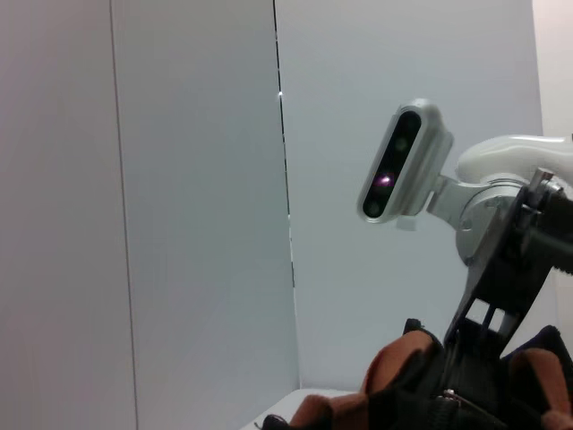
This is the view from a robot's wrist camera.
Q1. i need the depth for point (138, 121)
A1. 24.7 inches

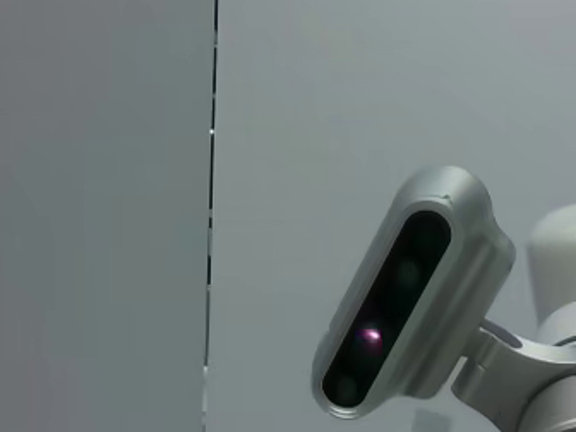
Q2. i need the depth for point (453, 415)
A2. 34.3 inches

